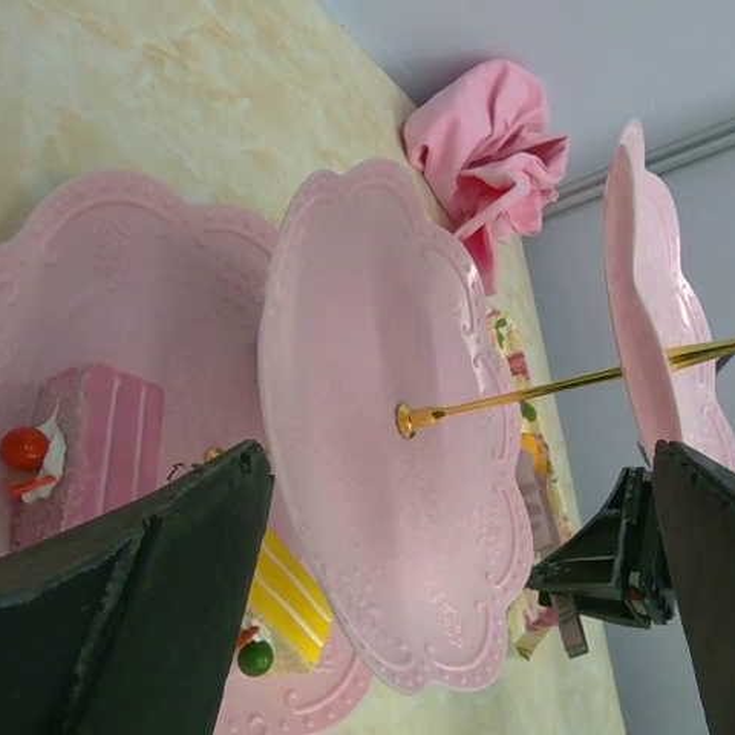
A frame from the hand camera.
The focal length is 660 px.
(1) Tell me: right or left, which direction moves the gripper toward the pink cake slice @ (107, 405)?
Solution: left
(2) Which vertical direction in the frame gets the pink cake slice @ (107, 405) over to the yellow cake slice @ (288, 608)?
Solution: down
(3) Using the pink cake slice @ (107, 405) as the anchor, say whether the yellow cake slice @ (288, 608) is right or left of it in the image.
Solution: right
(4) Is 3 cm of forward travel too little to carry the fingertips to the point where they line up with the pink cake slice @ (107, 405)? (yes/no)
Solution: yes
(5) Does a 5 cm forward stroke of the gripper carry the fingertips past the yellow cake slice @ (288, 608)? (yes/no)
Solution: yes
